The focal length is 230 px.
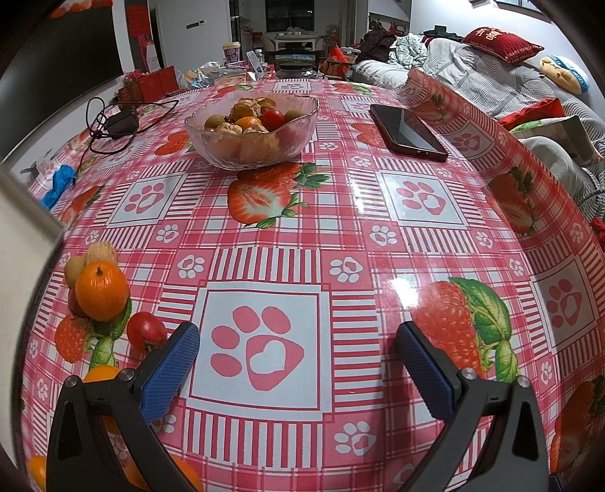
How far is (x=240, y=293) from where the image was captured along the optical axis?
0.412 ft

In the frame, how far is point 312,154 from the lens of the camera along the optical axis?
21.1cm

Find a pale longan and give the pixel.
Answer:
(74, 267)

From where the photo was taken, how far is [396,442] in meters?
0.08

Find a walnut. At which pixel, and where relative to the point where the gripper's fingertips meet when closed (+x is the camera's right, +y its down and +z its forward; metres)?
(101, 251), offset (-0.134, -0.040, -0.013)

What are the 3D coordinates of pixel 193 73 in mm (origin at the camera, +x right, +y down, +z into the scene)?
(-446, -802, 694)

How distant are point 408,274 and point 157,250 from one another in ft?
0.56

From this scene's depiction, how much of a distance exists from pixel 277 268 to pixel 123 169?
0.26m

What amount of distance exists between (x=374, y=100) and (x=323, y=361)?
0.44 m

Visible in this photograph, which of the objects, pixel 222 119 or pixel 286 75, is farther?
pixel 286 75

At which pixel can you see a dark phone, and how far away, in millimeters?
(407, 132), 236 millimeters

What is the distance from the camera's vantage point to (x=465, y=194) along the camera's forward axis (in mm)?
181

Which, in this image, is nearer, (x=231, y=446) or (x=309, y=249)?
(x=231, y=446)

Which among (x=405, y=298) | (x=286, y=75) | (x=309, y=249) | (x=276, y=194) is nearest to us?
(x=405, y=298)

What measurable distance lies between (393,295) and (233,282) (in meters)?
0.09

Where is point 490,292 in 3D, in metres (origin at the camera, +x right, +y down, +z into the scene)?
(0.135, 0.024, 0.120)

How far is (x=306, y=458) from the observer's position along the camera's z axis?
76 mm

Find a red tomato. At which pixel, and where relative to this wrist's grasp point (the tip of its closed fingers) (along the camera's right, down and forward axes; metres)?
(145, 335), offset (-0.076, 0.004, -0.037)

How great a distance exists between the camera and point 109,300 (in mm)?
99

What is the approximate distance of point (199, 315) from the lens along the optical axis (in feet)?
0.39

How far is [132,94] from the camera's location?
55.24 inches

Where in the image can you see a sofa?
[510, 83]
